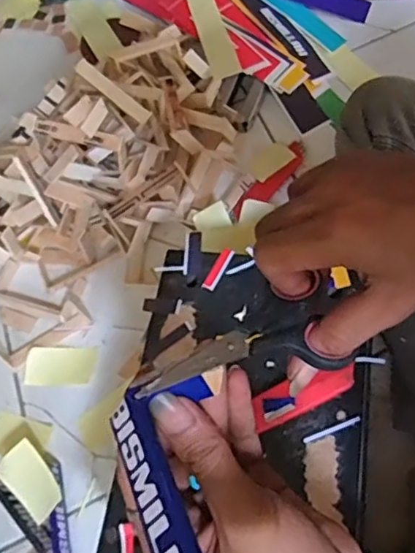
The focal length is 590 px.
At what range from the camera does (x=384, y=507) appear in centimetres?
60.9

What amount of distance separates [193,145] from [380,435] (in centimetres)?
40.7

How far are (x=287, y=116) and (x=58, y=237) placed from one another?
335 millimetres

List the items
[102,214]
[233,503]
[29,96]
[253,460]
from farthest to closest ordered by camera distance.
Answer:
[29,96] > [102,214] > [253,460] > [233,503]

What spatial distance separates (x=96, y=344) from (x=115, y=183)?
19.1 centimetres

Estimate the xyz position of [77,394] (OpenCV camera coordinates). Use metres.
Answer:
(-0.142, 0.126, 0.713)

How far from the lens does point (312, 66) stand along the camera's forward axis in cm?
77.8

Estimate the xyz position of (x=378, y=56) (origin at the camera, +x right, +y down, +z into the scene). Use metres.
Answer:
(0.240, -0.311, 0.773)

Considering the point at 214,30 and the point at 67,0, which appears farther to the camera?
the point at 67,0

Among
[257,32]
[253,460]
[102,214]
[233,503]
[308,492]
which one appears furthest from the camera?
[257,32]

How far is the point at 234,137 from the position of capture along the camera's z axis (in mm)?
762

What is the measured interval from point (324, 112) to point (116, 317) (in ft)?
1.234

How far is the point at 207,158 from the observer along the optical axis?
2.479 ft

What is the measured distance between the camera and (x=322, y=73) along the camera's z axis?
77.4cm

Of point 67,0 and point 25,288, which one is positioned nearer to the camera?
point 25,288

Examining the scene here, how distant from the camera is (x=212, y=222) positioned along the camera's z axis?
0.712 meters

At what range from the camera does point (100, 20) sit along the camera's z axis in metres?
0.898

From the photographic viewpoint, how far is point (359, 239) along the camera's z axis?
27.6cm

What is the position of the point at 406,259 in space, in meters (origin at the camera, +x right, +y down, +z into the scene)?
(0.097, -0.008, 0.279)

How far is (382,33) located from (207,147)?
31.2 cm

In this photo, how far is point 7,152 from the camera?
0.701 m

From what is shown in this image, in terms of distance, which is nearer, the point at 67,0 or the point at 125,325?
the point at 125,325

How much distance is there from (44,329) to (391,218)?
554 millimetres
